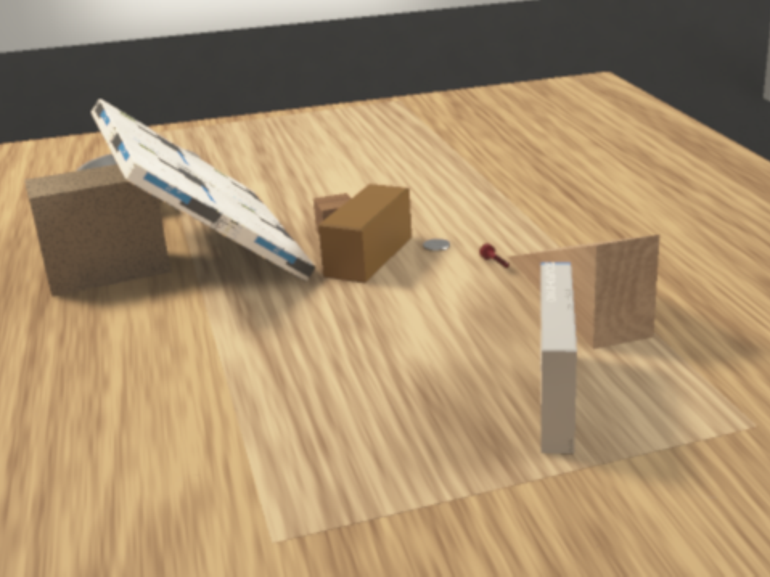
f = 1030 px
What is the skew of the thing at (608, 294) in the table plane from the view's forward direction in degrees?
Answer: 13
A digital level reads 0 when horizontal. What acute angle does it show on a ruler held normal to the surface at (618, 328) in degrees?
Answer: 0
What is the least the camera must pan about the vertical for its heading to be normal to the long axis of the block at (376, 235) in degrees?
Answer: 66
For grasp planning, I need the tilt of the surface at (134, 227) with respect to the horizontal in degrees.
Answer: 90
